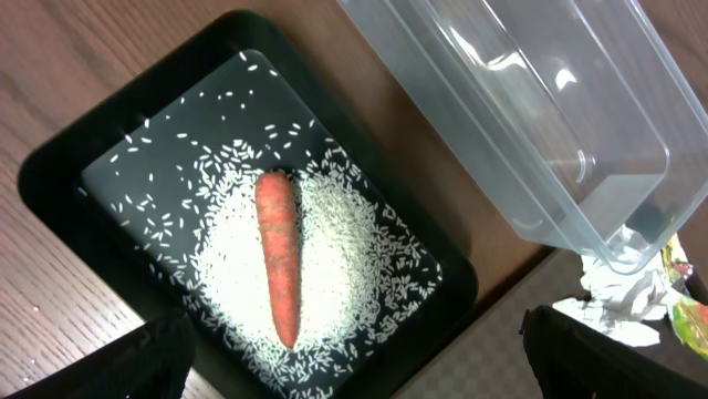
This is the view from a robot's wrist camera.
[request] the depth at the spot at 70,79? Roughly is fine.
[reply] 25cm.
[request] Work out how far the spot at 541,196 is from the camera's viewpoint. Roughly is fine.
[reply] 25cm.
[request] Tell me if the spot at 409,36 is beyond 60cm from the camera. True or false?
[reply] False.
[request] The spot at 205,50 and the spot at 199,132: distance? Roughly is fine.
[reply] 6cm.
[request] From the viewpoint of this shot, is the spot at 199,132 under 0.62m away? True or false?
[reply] True.
